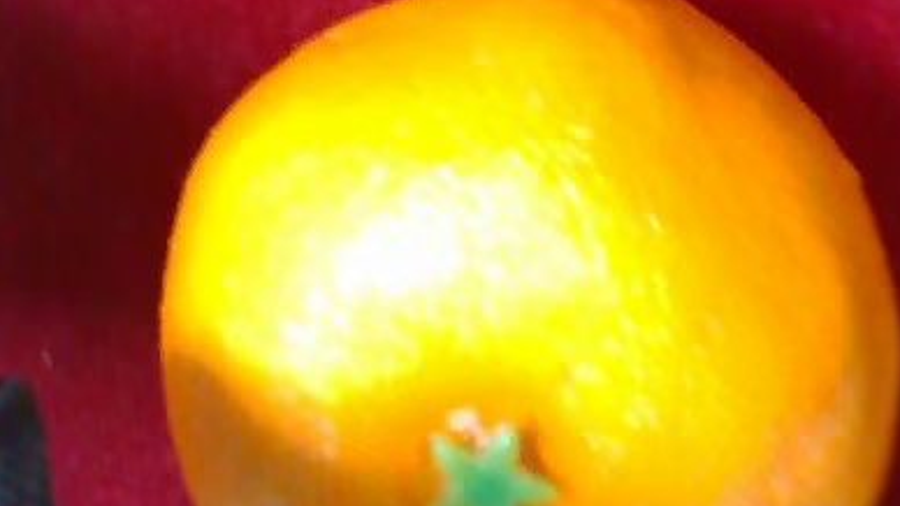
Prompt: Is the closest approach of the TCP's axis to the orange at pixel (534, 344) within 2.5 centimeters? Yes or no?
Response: Yes

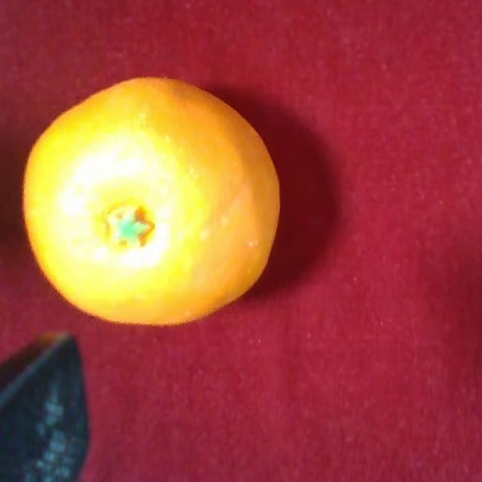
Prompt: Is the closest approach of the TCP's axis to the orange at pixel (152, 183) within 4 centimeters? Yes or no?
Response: No

